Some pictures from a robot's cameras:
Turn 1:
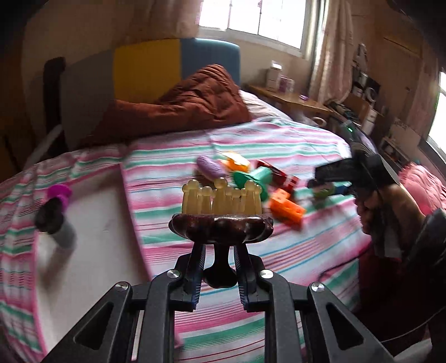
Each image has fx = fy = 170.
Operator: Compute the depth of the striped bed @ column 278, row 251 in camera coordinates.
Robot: Its depth is about 21.5 cm.
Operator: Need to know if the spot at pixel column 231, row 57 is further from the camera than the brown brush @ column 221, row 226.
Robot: yes
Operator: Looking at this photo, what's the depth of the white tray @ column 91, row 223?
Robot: I'd estimate 20.9 cm.
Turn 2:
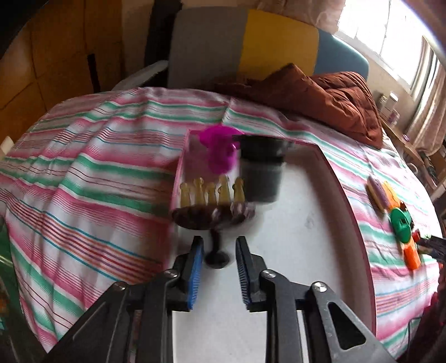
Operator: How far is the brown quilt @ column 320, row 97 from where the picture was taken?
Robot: Close to 27.3 cm.
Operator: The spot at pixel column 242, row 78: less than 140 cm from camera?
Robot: yes
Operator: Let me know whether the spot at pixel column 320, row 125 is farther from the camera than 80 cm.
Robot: no
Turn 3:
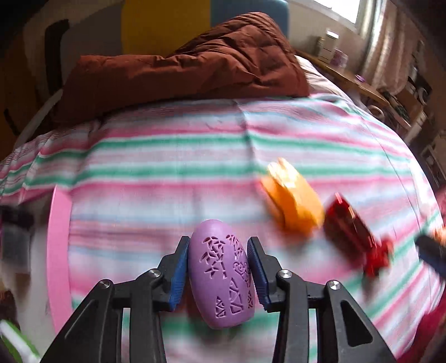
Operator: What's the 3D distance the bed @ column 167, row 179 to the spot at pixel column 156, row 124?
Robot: 9.2 cm
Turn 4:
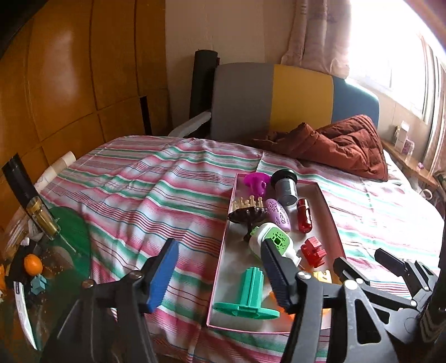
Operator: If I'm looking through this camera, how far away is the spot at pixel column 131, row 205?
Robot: About 34.1 cm from the camera.
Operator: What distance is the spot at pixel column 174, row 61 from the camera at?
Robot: Its depth is about 108.8 cm.
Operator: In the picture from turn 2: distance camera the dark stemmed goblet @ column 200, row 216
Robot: Depth: 11.3 cm.
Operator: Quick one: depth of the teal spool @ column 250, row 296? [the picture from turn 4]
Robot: It's 16.3 cm away.
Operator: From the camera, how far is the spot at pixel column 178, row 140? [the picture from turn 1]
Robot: 40.8 cm, roughly.
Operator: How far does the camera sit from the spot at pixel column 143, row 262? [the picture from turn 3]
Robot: 11.2 cm from the camera.
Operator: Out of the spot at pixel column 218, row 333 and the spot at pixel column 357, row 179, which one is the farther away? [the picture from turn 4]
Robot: Farther: the spot at pixel column 357, row 179
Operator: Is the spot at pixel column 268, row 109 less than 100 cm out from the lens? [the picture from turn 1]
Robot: yes
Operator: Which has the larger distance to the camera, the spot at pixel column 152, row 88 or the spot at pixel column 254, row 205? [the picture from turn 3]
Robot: The spot at pixel column 152, row 88 sits farther back.
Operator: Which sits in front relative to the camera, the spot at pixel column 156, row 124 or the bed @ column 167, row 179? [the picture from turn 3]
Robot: the bed @ column 167, row 179
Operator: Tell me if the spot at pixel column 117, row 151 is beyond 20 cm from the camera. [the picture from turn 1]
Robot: yes
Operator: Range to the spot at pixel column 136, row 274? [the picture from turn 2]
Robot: Around 12.8 cm.
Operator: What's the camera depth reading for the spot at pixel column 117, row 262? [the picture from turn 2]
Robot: 13.2 cm from the camera.
